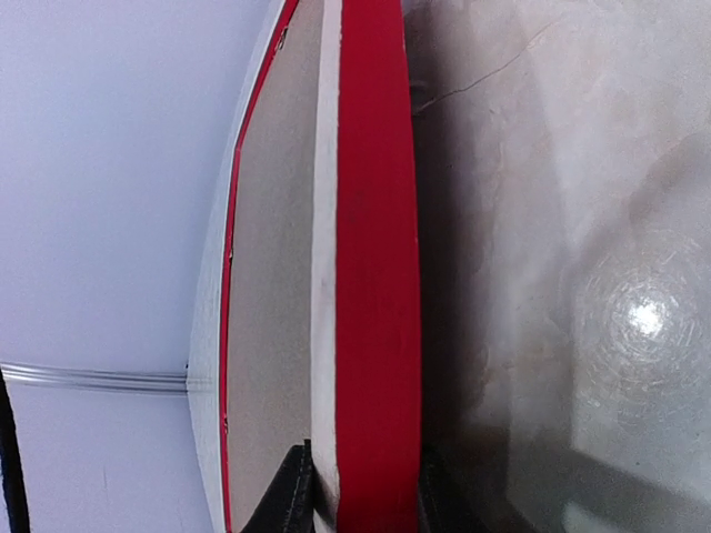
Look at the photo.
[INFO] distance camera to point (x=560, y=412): 9.1 centimetres.
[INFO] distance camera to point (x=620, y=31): 7.9 centimetres.
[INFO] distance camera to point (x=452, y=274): 13.4 centimetres.
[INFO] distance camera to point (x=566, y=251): 9.6 centimetres.
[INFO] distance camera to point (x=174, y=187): 61.3 centimetres.
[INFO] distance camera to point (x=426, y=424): 13.5 centimetres.
